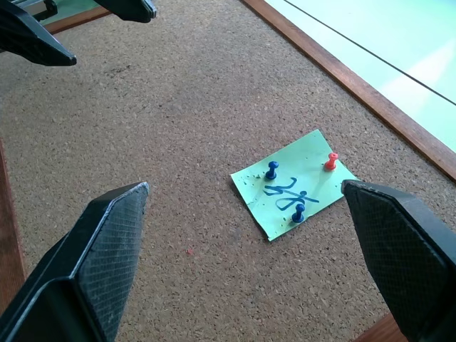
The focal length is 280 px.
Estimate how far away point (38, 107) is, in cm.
24.3
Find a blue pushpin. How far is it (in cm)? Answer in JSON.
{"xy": [271, 174], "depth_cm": 19.2}
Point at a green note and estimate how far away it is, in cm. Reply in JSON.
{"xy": [271, 199], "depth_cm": 18.4}
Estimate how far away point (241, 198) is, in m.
0.190
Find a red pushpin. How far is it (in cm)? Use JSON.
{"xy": [330, 165], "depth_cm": 19.1}
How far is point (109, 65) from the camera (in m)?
0.270
